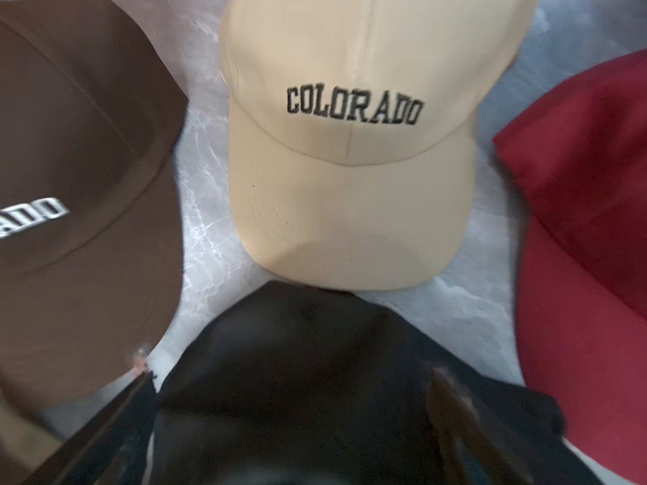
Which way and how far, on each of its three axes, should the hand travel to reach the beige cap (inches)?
right 1.4; up 3.6; forward 4.0
